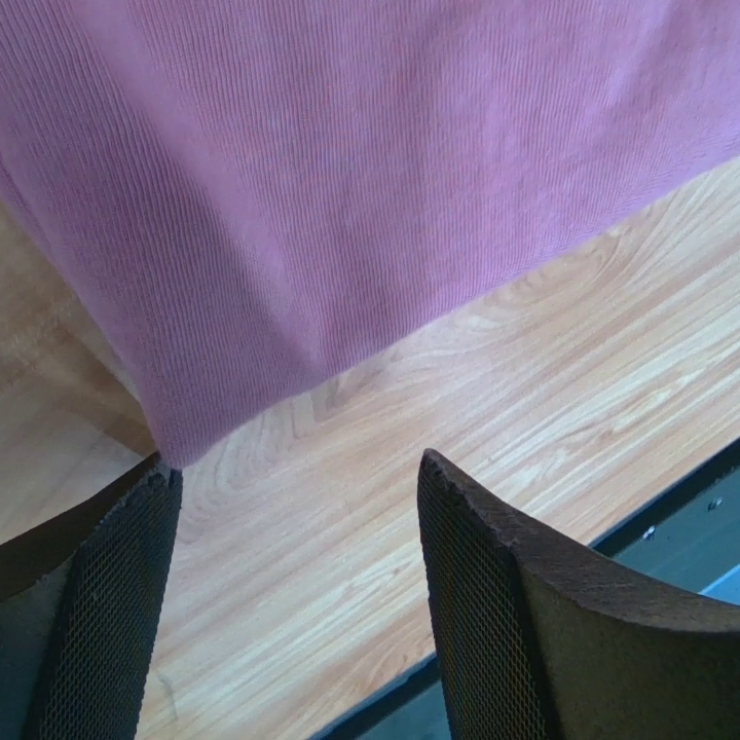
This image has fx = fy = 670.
Measured at the fingertips, my distance to the pink cloth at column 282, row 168 is three inches.
